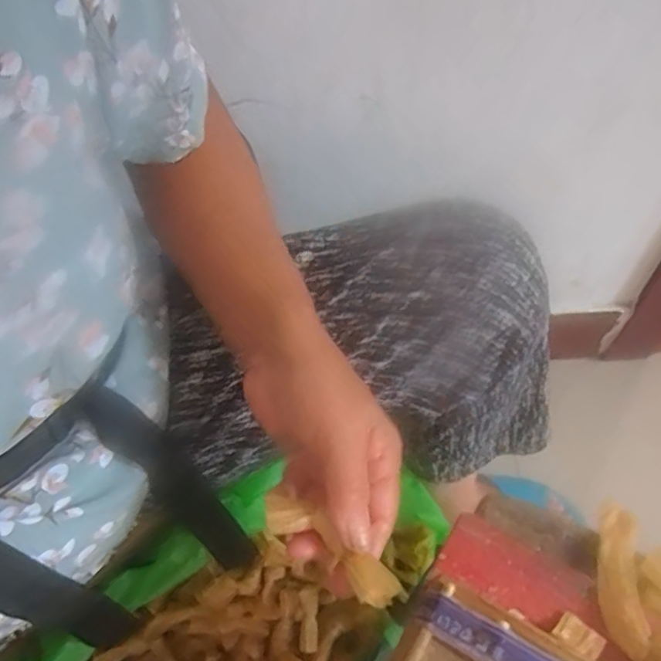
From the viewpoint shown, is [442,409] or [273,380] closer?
[273,380]

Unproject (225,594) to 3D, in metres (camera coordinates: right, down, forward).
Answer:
(-0.091, 0.229, 0.503)

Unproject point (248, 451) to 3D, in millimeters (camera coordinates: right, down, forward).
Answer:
(-60, 88, 420)

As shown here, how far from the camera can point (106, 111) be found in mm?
281

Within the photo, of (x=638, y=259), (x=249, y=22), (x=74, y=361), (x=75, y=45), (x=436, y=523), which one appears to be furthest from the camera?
(x=638, y=259)

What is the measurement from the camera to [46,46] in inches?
9.12

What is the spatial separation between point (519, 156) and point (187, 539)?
48.4 cm

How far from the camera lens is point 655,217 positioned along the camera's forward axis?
2.153ft

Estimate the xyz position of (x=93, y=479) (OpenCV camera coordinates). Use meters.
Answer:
(-0.134, 0.084, 0.328)

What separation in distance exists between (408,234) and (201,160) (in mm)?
138

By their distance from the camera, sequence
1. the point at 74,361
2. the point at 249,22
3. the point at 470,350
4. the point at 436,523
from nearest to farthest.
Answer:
the point at 74,361
the point at 470,350
the point at 249,22
the point at 436,523

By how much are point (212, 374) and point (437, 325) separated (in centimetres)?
15.8

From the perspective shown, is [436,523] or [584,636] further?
[436,523]

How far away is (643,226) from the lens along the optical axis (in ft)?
2.17

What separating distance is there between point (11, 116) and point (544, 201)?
21.34 inches

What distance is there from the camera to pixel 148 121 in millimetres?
318

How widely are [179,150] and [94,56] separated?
89 mm

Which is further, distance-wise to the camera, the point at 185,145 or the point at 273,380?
the point at 185,145

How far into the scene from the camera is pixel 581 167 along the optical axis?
584 millimetres

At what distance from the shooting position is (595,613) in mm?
273

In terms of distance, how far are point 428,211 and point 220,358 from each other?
17.3cm

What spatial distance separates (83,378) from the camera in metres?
0.29

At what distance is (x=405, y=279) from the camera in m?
0.37
